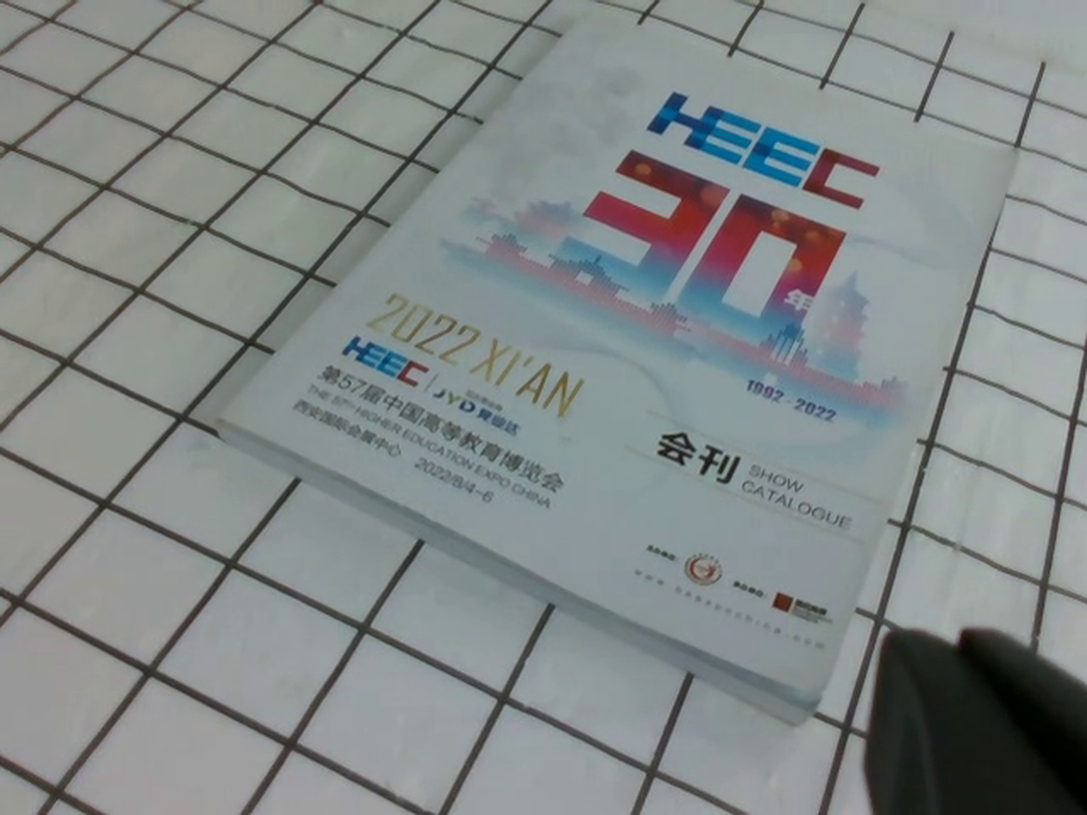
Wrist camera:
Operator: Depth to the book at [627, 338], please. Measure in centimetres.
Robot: 39.2
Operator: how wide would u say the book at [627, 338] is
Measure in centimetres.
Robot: 21.8
